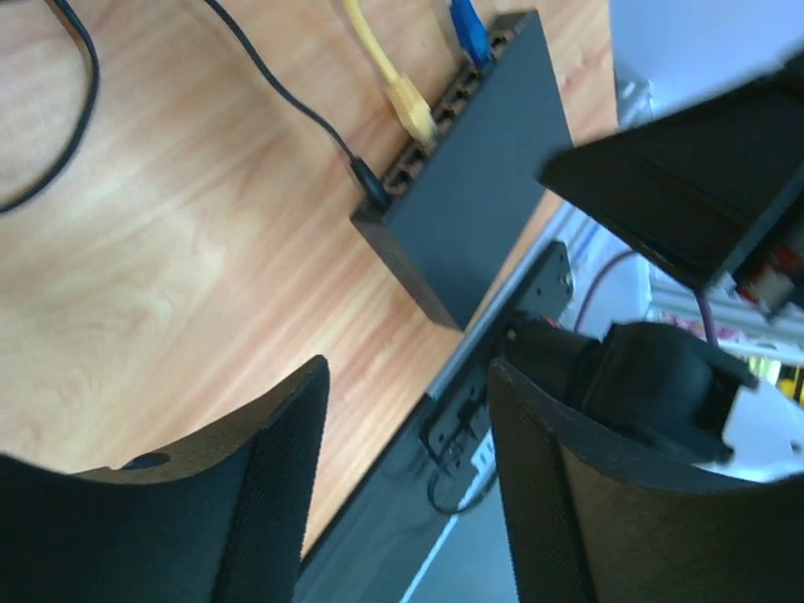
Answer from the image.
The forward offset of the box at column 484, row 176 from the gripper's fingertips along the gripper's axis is 147 millimetres.
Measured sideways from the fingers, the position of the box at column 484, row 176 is 41 millimetres right.
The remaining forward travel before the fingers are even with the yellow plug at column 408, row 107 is 136 millimetres.
